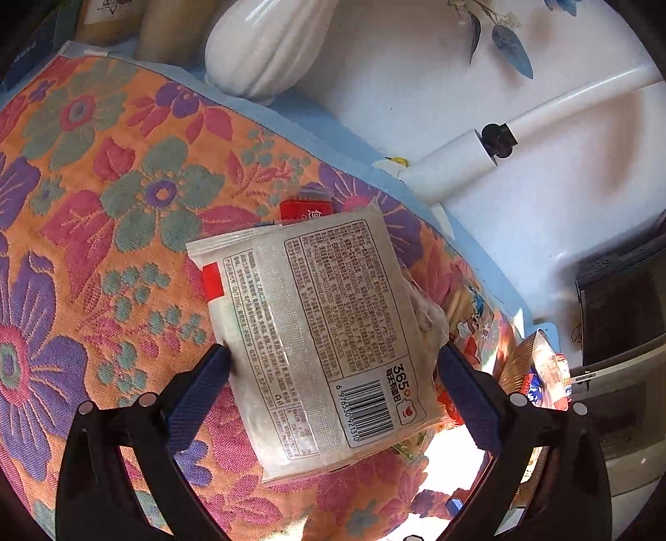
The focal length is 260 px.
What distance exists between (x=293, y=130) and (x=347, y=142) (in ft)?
0.318

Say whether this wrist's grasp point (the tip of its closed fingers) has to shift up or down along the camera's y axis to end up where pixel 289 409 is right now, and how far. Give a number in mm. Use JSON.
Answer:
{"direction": "down", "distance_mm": 24}

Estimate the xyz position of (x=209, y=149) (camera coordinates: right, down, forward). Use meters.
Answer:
(-0.082, -0.083, 0.141)

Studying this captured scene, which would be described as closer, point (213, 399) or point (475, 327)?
point (213, 399)

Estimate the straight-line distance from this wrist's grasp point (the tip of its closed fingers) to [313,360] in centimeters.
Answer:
3.0

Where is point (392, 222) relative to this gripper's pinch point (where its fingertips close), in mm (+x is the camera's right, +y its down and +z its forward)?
(48, -78, 72)

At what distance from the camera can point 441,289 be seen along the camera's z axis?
224mm

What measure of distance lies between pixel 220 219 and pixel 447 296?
0.203 meters

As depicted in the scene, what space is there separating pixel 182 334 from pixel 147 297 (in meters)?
0.026

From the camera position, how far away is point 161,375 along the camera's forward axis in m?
0.096

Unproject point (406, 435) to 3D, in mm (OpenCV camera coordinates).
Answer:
(35, 77, 102)

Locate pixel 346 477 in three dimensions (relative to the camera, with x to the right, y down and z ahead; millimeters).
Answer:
(9, 134, 131)

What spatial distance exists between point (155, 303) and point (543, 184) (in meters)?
0.444

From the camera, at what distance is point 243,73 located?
14.0 cm

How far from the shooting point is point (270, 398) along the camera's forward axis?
0.101 m

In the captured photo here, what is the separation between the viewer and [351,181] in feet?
0.642

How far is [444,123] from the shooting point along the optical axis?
239 mm

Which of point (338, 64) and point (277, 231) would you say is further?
point (338, 64)

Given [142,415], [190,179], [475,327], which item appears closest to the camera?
[142,415]

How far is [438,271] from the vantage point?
223 millimetres

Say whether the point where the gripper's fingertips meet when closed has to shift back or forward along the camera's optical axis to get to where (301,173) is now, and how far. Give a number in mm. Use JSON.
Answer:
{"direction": "forward", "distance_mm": 47}

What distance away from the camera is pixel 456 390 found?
0.087 m

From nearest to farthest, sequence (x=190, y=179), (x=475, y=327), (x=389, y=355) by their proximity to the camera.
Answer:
(x=389, y=355), (x=190, y=179), (x=475, y=327)

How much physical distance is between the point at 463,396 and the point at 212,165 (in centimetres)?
18.3

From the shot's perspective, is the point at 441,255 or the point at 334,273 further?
the point at 441,255

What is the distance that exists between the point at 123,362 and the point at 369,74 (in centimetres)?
31.4

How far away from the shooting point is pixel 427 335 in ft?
0.498
